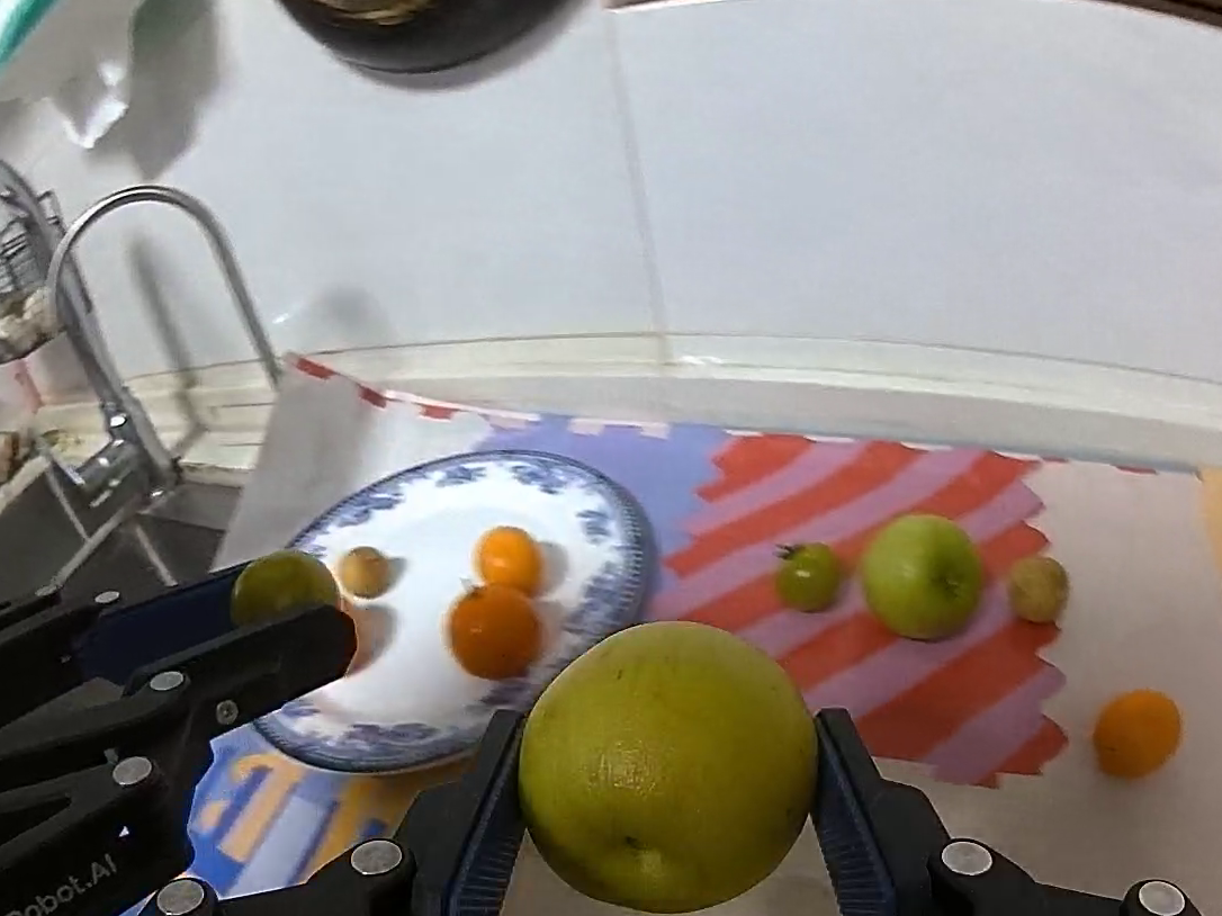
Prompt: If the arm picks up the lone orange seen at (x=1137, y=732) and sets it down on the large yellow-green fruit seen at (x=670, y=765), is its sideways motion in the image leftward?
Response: yes

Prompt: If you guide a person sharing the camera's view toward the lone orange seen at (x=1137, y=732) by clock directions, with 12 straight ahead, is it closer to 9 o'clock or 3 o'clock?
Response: 3 o'clock

